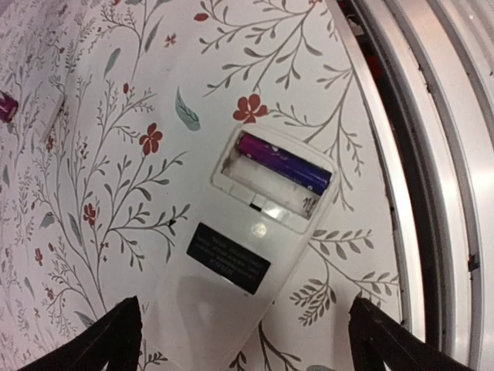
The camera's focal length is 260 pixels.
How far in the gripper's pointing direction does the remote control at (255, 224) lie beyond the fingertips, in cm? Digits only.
3.0

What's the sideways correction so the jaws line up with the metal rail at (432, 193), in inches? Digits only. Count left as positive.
-3.5

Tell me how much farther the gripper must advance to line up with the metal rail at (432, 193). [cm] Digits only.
3.0

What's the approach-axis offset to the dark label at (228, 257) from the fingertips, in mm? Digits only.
24

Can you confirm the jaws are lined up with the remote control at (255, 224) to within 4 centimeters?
Yes.

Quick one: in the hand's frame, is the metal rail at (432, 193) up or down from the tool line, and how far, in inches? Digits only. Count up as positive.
1.5

